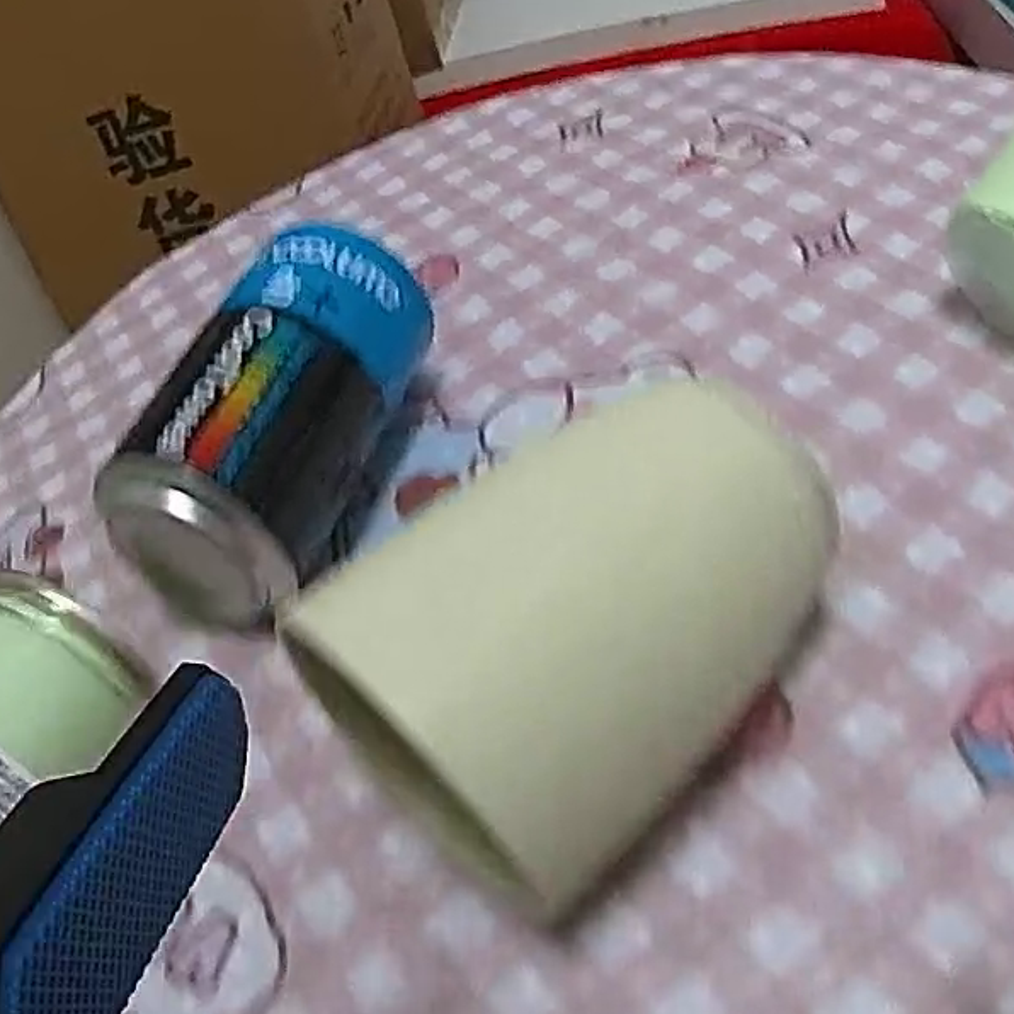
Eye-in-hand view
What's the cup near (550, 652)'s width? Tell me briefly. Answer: Probably around 72 millimetres.
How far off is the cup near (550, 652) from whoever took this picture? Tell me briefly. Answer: Approximately 175 millimetres.
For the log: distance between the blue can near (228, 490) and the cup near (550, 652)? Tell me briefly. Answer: Estimated: 113 millimetres.
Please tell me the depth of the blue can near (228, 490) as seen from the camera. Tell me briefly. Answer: Estimated at 243 millimetres.
